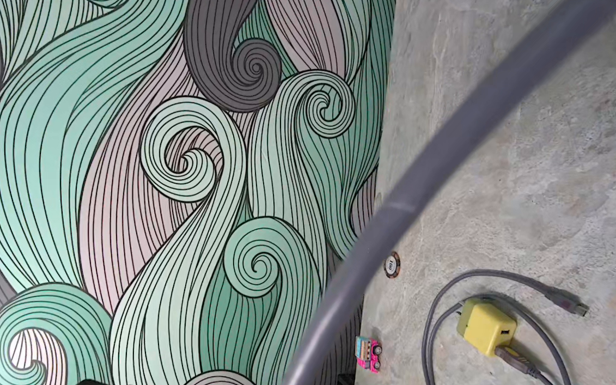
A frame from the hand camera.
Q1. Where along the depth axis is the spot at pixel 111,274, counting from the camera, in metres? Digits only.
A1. 0.535

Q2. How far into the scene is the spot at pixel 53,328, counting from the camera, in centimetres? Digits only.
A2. 50.2

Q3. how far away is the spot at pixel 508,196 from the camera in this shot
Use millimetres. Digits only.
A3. 424

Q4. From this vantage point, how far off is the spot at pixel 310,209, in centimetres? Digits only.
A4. 66.7

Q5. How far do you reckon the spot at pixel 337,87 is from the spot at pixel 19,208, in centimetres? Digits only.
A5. 55.0

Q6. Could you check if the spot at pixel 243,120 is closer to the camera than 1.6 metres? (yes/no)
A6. Yes

